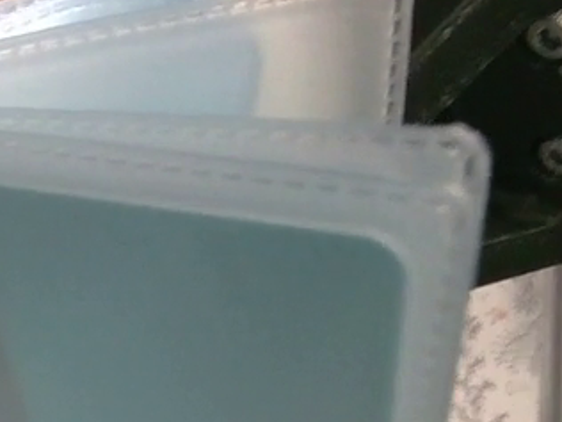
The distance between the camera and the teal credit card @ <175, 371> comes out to 67 mm.
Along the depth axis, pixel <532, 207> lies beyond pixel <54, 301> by 68 mm.
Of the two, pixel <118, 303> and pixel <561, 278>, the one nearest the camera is pixel <118, 303>.
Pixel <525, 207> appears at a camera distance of 133 mm.
